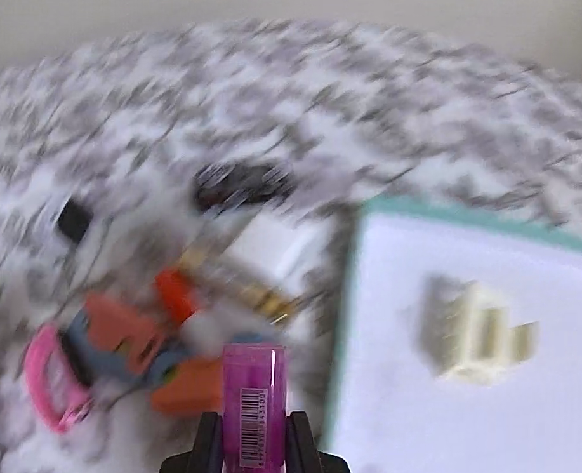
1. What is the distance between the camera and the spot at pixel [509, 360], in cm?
18.4 cm
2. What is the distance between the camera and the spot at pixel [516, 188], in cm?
28.4 cm
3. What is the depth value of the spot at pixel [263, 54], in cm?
41.6 cm
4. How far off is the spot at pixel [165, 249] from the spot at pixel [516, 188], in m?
0.281 m
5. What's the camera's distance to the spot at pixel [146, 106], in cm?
37.8 cm
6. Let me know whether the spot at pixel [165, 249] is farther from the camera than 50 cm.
No
